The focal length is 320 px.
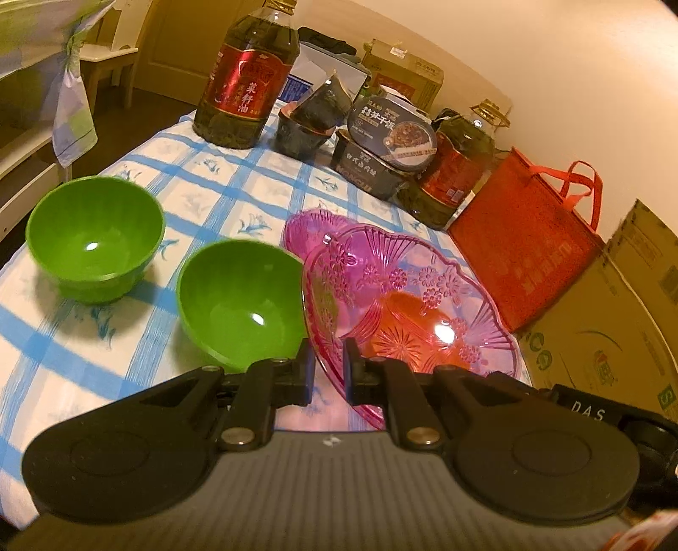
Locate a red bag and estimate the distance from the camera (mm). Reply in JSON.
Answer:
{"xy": [525, 241], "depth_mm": 583}

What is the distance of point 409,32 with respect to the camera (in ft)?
4.52

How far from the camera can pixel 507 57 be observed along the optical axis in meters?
1.39

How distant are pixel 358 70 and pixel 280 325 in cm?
93.8

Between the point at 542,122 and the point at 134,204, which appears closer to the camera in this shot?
the point at 134,204

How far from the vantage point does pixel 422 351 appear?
0.22m

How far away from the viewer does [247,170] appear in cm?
56.0

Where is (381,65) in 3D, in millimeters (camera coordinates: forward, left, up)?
(1354, -257, 1034)

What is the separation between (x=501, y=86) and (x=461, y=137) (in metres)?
1.45

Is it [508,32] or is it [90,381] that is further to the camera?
[508,32]

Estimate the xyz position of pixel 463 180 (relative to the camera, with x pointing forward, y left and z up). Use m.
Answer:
(0.680, -0.314, 0.208)

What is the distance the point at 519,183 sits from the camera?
1.977 ft

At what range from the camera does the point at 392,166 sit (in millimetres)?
671

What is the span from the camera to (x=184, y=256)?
36.0cm

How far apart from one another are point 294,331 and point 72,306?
0.24 metres

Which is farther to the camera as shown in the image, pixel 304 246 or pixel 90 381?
pixel 304 246

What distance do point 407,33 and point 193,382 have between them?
1.94m

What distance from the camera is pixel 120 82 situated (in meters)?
1.54
